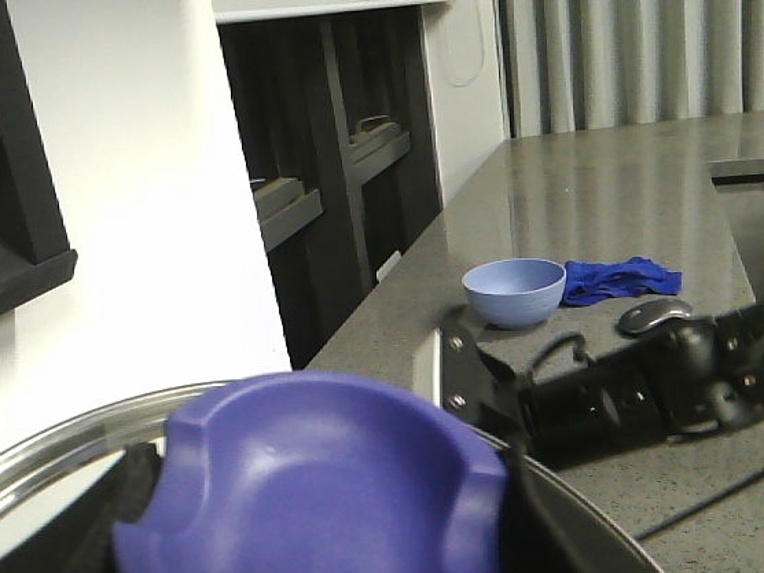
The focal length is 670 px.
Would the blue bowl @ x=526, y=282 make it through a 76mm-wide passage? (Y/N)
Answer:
N
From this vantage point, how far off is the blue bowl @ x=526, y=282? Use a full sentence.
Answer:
The camera sees the blue bowl @ x=526, y=282 at a depth of 1.00m.
